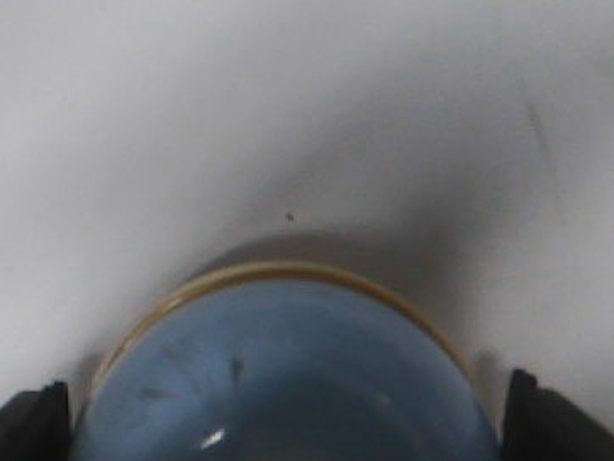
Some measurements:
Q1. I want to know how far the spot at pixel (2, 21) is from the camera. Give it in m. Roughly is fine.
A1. about 0.14 metres

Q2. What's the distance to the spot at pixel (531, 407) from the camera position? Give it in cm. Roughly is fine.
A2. about 11 centimetres

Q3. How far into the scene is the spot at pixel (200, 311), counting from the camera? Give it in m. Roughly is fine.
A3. about 0.10 metres

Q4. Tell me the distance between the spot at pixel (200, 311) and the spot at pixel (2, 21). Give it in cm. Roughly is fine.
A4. about 7 centimetres

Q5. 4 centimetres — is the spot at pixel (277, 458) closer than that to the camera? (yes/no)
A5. no

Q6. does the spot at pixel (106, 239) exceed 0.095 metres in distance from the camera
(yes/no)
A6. yes

